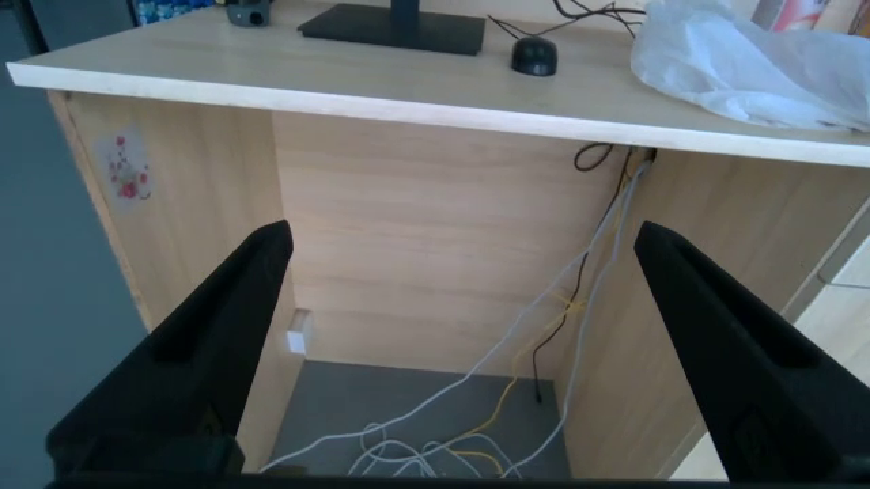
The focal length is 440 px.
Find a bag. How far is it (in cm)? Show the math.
Location: (761, 61)
Endpoints: (742, 121), (765, 31)
Size in the image = √((765 - 742)² + (121 - 31)²) = 93 px
True size ≈ 8.0 cm
Distance = focal length · true size / size in the image = 440 · 8.0 / 93 = 37.8 cm
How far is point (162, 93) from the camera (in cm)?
39.3
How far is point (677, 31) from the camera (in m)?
0.433
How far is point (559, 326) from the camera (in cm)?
113.8
